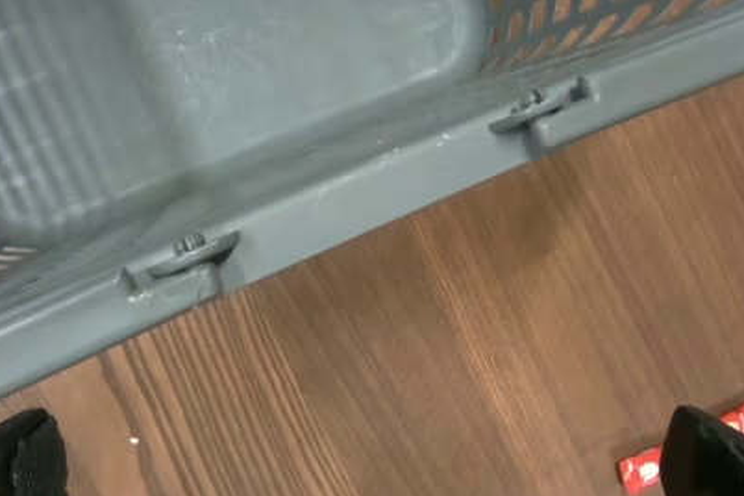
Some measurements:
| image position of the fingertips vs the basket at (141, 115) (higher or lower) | lower |
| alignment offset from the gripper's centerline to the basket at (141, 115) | 0.14 m to the left, 0.03 m down |
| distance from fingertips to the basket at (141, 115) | 0.34 m |
